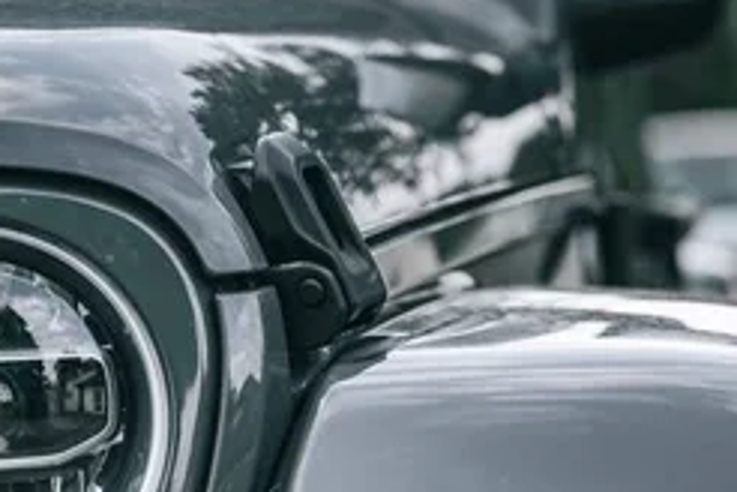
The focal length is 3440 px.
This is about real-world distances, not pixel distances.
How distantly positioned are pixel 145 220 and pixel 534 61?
4.59ft

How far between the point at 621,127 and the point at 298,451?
110 inches

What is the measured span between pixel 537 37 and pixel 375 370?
1363 millimetres

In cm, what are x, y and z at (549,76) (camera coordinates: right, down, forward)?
(18, -17, 351)

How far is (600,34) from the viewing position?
381 centimetres

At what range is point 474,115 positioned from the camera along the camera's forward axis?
3107 mm

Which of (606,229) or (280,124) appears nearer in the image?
(280,124)

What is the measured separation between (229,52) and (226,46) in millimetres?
15

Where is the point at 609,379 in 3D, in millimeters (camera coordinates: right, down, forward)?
(152, 84, 2171)

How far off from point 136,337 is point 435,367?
0.73 ft

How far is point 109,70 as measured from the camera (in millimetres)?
2239

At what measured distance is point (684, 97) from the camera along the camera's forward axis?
35.1 m

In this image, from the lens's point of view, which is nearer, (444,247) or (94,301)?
(94,301)

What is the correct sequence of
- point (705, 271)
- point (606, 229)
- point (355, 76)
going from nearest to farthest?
point (355, 76), point (606, 229), point (705, 271)

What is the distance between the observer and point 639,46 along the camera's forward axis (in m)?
3.96

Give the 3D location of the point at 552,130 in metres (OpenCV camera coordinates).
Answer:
(0.19, -0.12, 3.51)

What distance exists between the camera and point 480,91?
3165 mm

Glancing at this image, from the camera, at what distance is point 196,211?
2.13m

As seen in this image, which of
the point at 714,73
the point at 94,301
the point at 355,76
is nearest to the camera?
the point at 94,301

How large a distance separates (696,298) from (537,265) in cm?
78

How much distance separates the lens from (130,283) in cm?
209

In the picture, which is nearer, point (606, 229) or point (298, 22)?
point (298, 22)

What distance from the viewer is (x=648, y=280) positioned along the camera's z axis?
4296 millimetres
